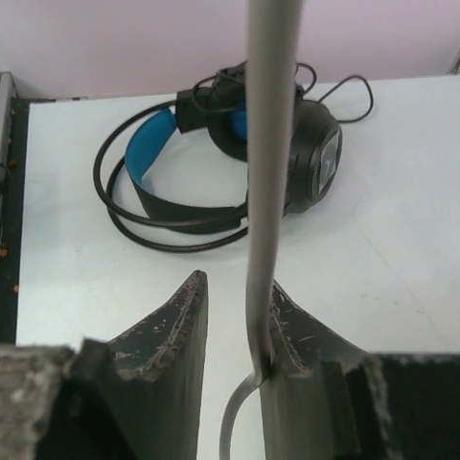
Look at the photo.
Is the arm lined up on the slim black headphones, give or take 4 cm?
No.
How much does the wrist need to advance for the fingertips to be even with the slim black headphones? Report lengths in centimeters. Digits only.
26.3
